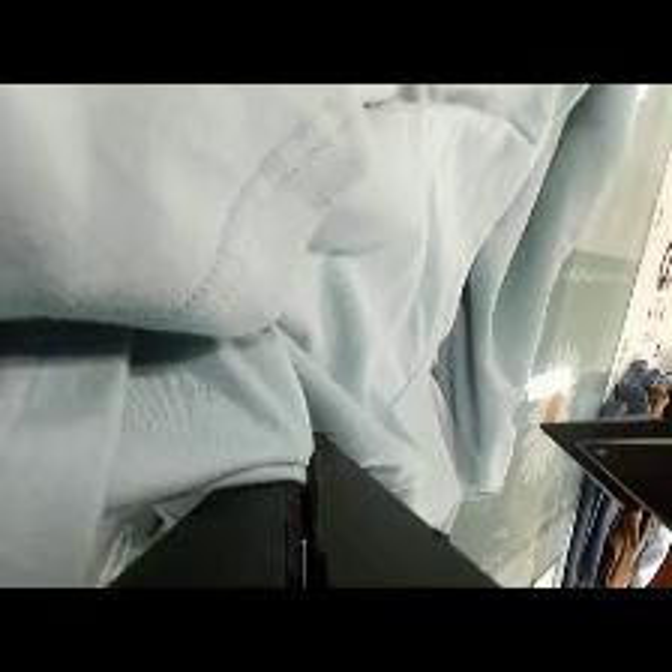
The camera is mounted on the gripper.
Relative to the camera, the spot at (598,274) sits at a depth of 56 cm.
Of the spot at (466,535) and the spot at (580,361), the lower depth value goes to the spot at (466,535).
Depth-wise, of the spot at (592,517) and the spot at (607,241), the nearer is the spot at (607,241).
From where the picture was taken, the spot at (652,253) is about 68 cm away.
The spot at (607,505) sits 72 cm from the camera.
